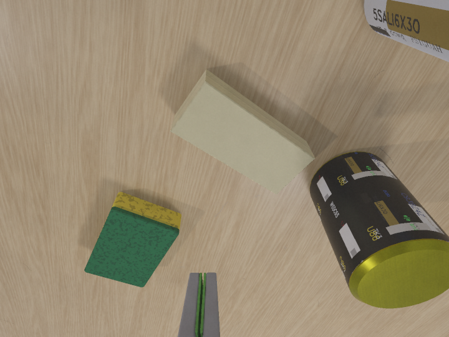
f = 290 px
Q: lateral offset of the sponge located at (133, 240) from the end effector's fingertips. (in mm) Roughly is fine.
left by 80
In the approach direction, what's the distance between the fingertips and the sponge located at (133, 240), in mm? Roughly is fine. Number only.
116
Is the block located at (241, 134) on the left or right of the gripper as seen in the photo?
right
